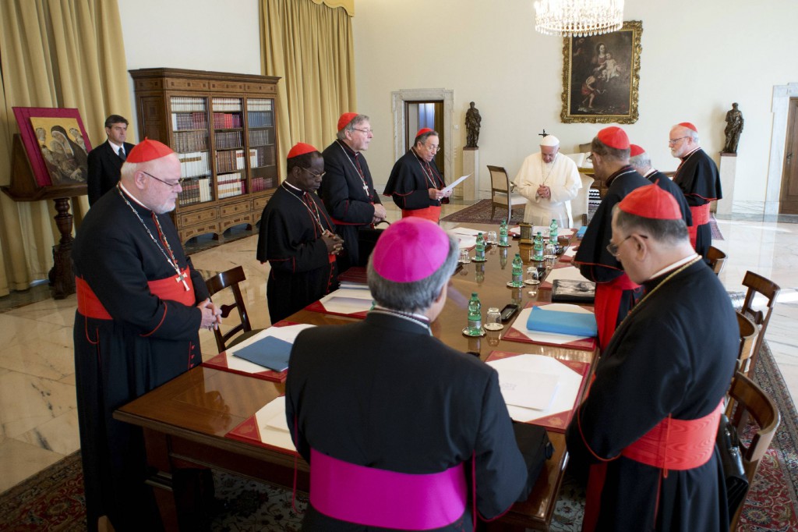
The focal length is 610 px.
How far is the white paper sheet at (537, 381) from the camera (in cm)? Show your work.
Edge pixels: (498, 378), (582, 378)
Actual size ≈ 30.4 cm
Size in the image = 582 − 498 = 84 px
Depth = focal length × actual size / size in the image = 610 × 30.4 / 84 = 220.8 cm
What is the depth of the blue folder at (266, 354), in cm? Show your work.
Edge pixels: (235, 350), (286, 369)
Actual size ≈ 21.7 cm
Size in the image = √((286 − 235)² + (369 − 350)²) = 54 px
Depth = focal length × actual size / size in the image = 610 × 21.7 / 54 = 245.1 cm
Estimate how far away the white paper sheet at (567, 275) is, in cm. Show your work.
Edge pixels: (544, 281), (587, 279)
Actual size ≈ 25.6 cm
Size in the image = √((587 − 544)² + (281 − 279)²) = 43 px
Depth = focal length × actual size / size in the image = 610 × 25.6 / 43 = 363.2 cm
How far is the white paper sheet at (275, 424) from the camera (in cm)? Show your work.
Edge pixels: (282, 396), (294, 452)
Actual size ≈ 17.7 cm
Size in the image = √((294 − 282)² + (452 − 396)²) = 57 px
Depth = focal length × actual size / size in the image = 610 × 17.7 / 57 = 189.4 cm
